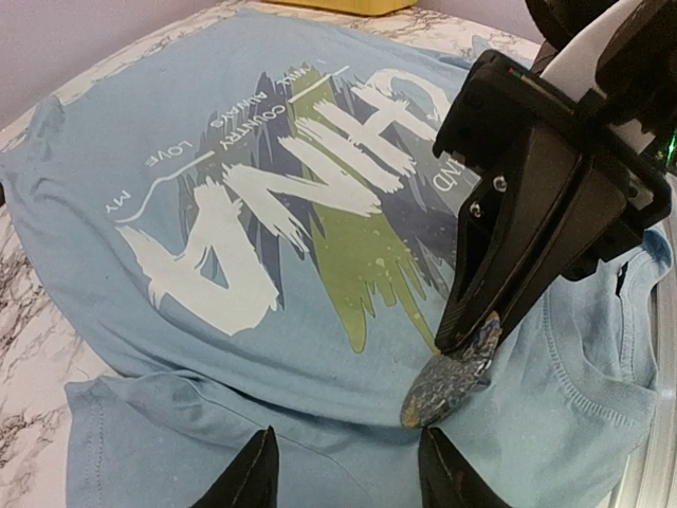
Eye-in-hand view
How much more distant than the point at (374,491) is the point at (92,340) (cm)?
3.3 cm

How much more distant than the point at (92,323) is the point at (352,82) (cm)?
15.3 cm

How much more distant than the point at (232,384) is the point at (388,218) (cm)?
6.1 cm

